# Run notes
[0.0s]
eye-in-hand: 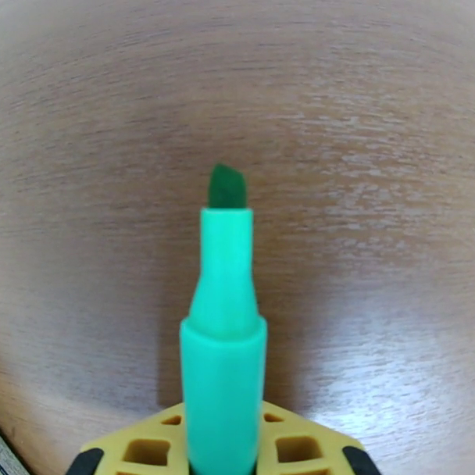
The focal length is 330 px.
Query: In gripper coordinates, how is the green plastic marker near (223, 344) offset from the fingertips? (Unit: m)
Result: From the current fingertip position, the green plastic marker near (223, 344) is reached by moving 0.003 m left, 0.049 m up and 0.021 m back.
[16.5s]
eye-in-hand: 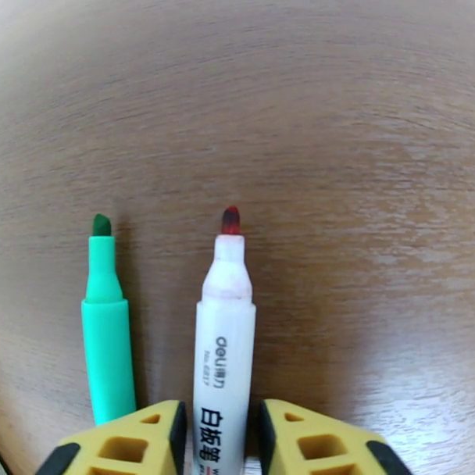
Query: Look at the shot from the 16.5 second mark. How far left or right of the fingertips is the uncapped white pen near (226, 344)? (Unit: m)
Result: To line the gripper up with the uncapped white pen near (226, 344), it needs to move 0.002 m left.
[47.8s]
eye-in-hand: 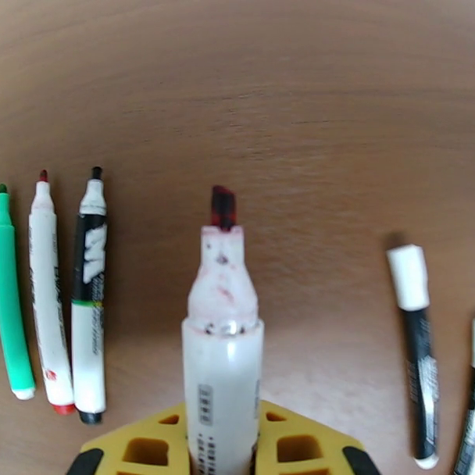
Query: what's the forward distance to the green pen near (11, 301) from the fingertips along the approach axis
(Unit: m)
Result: Measured along the approach axis, the fingertips are short of the green pen near (11, 301) by 0.061 m.
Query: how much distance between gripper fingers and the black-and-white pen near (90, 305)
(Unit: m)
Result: The straight-line distance between the gripper tips and the black-and-white pen near (90, 305) is 0.088 m.
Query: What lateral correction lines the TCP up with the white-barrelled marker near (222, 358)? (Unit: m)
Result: The off-center distance of the white-barrelled marker near (222, 358) from the gripper centerline is 0.003 m left.
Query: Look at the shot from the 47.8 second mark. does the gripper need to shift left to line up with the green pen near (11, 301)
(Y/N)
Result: Y
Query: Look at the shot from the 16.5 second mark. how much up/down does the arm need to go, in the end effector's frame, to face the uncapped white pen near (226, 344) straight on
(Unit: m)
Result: In the gripper's frame, the uncapped white pen near (226, 344) sits relative to its pointing line, up or down, at 0.028 m up.
